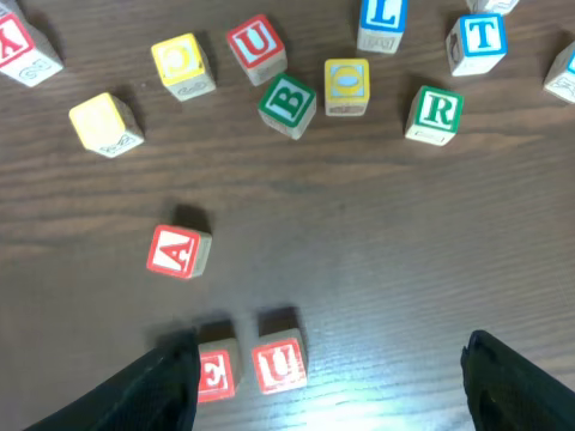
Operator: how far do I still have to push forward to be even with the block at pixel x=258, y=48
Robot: Approx. 214 mm.
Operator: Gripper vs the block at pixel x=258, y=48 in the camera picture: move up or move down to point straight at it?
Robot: Up.
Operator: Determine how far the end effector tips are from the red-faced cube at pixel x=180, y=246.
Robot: Approx. 186 mm.
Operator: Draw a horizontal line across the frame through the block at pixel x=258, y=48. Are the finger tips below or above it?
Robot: Below.
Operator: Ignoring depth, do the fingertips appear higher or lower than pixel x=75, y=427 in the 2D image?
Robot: Higher.
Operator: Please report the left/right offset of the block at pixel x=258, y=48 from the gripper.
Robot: Left: 48 mm.
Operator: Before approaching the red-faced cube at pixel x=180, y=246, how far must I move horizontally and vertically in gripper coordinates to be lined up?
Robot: Left: 97 mm and down: 57 mm.
